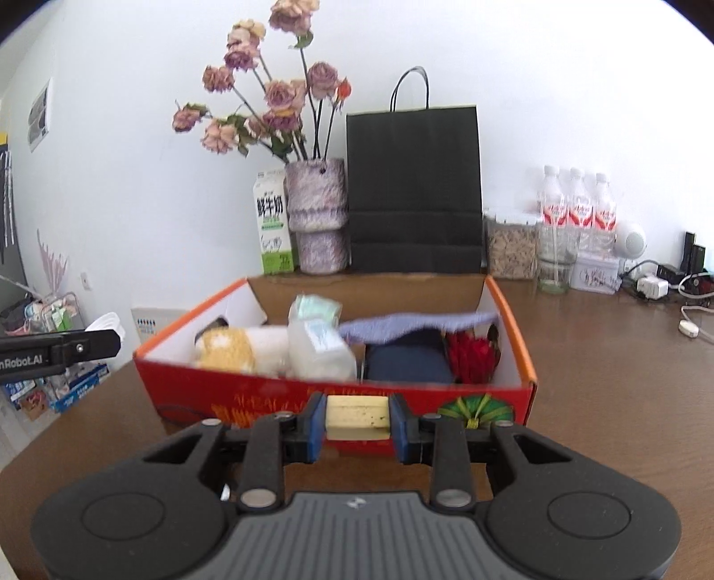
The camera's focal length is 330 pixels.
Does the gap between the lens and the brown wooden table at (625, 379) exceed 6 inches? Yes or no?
Yes.
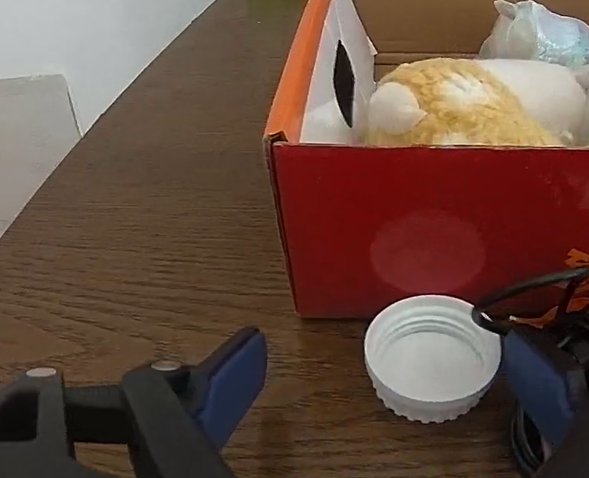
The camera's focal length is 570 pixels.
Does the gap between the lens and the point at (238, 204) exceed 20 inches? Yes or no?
No.
